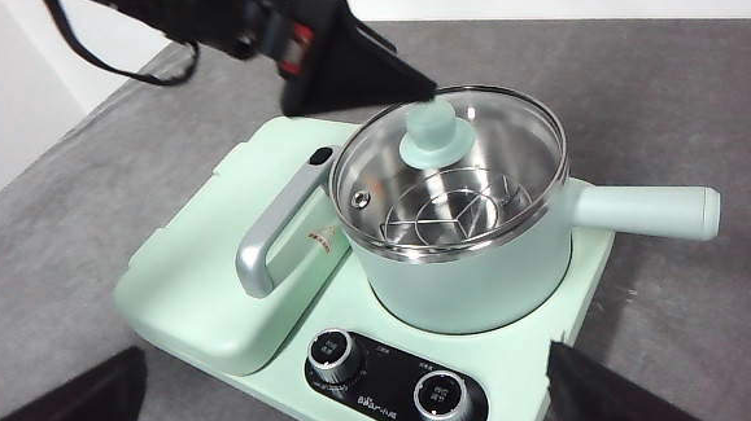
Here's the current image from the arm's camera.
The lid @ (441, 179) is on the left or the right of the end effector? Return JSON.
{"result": "right"}
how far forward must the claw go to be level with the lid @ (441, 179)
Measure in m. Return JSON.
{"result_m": 0.265}
